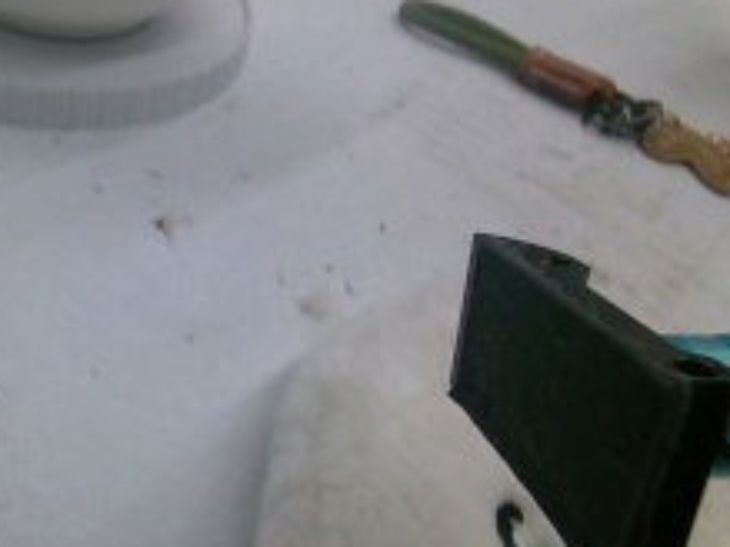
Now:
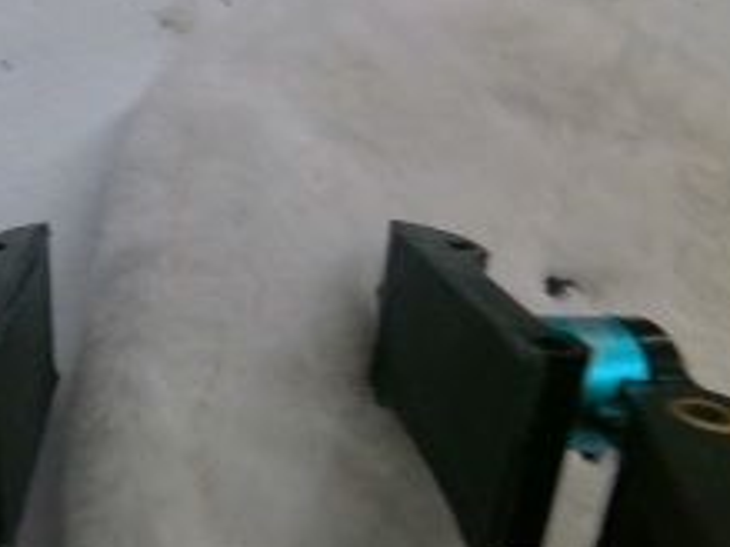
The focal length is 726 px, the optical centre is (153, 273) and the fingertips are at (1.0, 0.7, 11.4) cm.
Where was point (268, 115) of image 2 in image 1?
[383, 378]
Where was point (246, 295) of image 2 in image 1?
[368, 505]
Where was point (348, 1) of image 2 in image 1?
[449, 296]
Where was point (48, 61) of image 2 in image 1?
[218, 337]
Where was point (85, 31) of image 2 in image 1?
[245, 315]
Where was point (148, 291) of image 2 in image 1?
[298, 511]
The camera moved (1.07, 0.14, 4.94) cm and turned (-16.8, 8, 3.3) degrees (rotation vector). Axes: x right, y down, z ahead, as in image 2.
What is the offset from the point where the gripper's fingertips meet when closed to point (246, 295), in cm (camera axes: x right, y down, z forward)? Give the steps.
In image 1: (368, 505)
Lens distortion: too large to triangulate
Estimated depth ≈ 10.9 cm
Right of the camera = (x - centre x) * depth / focal length = (246 - 153) * 10.9 / 726 = 1.4 cm
Down from the camera = (y - centre y) * depth / focal length = (295 - 273) * 10.9 / 726 = 0.3 cm
Offset = (right, down, depth) - fingertips = (1.4, 0.3, 10.9) - (1.0, 0.7, 11.4) = (0.4, -0.4, -0.5) cm
Would the fingertips close on that exact spot? yes
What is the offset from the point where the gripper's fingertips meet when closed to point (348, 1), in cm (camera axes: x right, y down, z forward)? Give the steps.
In image 1: (449, 296)
Lens distortion: small
With the camera's turn undone = (449, 296) rotated by (16.8, -8, -3.3) degrees = (339, 68)
Disparity in y = 68 - 1 = 67 px
Pixels from centre = 68 - 273 = -205 px
Depth = (focal length * move down - pixels from centre * move ahead) / disparity = (726 * 0.14 - (-205) * 4.94) / 67 = (101.64 - (-1012.7)) / 67 = 1114.34 / 67 = 16.6 cm
Right of the camera = (x - centre x) * depth / focal length = (348 - 153) * 16.6 / 726 = 4.5 cm
Down from the camera = (y - centre y) * depth / focal length = (1 - 273) * 16.6 / 726 = -6.2 cm
Offset = (right, down, depth) - fingertips = (4.5, -6.2, 16.6) - (1.0, 0.7, 11.4) = (3.5, -6.9, 5.2) cm
Would the fingertips close on that exact spot? no
